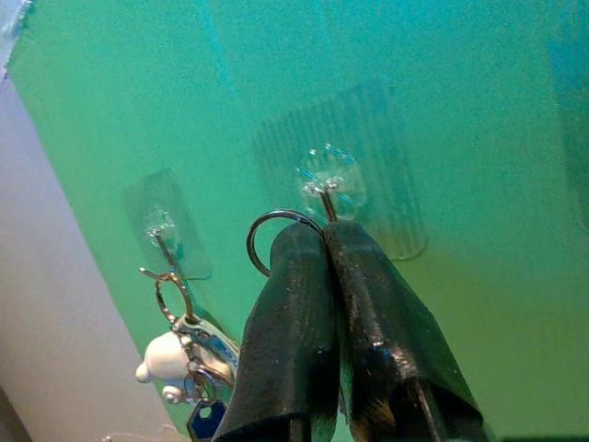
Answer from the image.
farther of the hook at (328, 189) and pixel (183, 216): pixel (183, 216)
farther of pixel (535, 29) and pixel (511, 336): pixel (511, 336)
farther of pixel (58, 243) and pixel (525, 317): pixel (58, 243)
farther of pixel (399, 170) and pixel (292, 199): pixel (292, 199)
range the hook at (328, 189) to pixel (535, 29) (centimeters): 6.7
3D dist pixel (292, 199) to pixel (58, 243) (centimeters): 23.4
